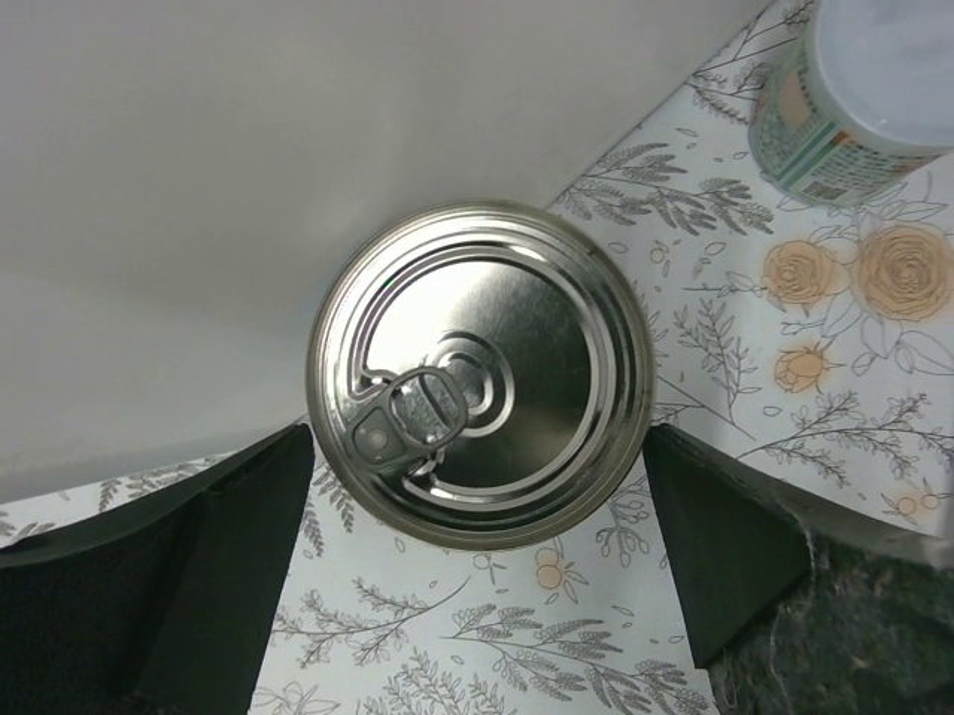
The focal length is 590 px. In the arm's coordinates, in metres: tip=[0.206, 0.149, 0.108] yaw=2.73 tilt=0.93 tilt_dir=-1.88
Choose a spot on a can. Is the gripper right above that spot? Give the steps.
Can: at (482, 371)
Going straight down, the gripper lands at: (479, 437)
Gap right in the picture ≈ 0.002 m
Gap up in the picture ≈ 0.016 m
Picture right, in the arm's axes = (cos(yaw), sin(yaw)) = (cos(2.73), sin(2.73)) = (-0.916, 0.400)
Picture up, in the arm's axes = (-sin(yaw), cos(yaw)) = (-0.400, -0.916)
Move = gap right × picture right + gap up × picture up = 0.002 × (-0.916, 0.400) + 0.016 × (-0.400, -0.916) = (-0.008, -0.014) m
Goal = tip + move = (0.206, 0.149) + (-0.008, -0.014) = (0.198, 0.135) m
Length of the move = √((-0.008)² + (-0.014)²) = 0.016 m
Lined up (within 0.02 m)? 0.016 < 0.02, so yes
